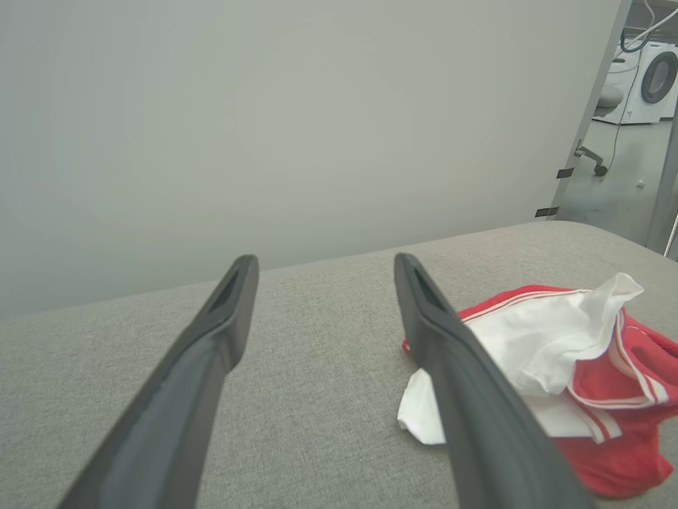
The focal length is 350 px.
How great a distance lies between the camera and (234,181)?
56.4 centimetres

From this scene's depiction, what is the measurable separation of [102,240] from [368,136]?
48.7 centimetres

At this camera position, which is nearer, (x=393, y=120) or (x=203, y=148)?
(x=203, y=148)

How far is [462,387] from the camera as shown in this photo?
0.07 meters

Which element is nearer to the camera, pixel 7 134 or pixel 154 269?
pixel 7 134

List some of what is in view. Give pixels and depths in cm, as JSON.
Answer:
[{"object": "garment", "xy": [574, 367], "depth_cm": 21.3}]

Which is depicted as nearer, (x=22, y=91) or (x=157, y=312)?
(x=157, y=312)

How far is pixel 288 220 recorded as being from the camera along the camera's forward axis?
24.94 inches

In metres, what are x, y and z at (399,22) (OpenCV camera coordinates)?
(0.092, -0.352, 0.515)

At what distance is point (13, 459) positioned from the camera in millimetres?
211

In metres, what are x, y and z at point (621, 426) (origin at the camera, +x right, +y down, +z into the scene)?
(0.163, 0.100, 0.208)

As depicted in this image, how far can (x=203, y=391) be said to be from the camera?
6.7 cm

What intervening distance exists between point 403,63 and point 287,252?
1.262ft

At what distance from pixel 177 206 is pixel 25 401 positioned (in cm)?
36.7

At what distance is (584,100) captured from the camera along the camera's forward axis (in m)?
0.69

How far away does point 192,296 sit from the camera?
38.7cm

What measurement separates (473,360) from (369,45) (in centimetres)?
56.3

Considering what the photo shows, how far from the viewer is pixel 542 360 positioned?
219mm
